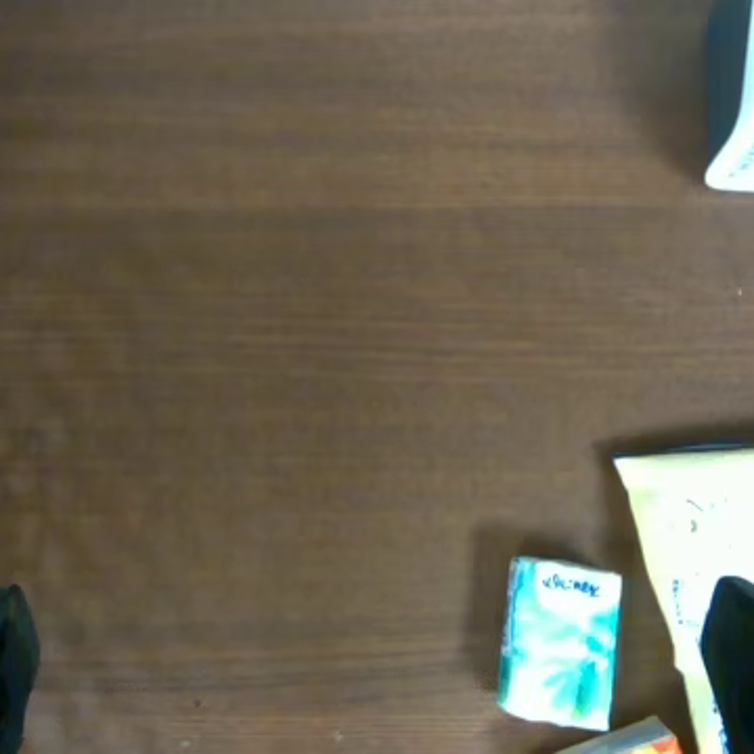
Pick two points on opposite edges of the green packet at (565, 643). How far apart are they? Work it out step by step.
Actual size ~ 5.4 cm
Edge pixels: (503, 637), (614, 649)
Size in the image = sqrt((614 - 503)**2 + (649 - 637)**2) = 112 px
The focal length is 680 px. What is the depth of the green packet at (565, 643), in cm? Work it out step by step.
Distance from the camera = focal length * actual size / size in the image = 680 * 5.4 / 112 = 32.8 cm
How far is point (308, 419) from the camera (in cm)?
38.3
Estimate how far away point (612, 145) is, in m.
0.41
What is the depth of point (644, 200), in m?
0.41
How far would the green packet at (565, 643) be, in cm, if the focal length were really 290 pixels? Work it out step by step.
Distance from the camera = focal length * actual size / size in the image = 290 * 5.4 / 112 = 14.0 cm
